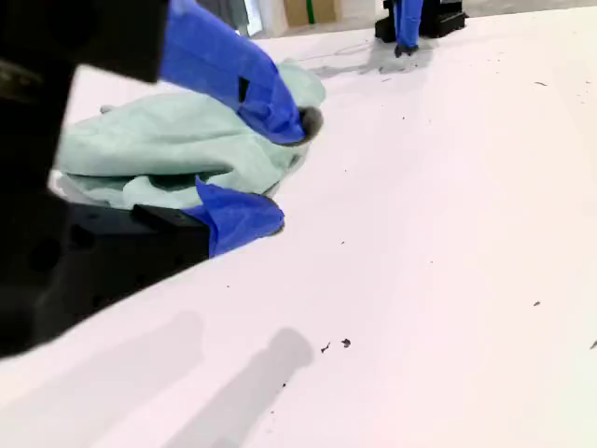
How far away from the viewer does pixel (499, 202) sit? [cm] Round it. 16
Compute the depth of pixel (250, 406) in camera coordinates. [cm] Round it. 10
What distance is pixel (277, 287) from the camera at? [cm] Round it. 14
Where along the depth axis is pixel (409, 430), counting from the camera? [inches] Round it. 4
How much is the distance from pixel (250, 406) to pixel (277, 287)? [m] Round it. 0.04
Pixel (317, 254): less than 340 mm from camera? yes
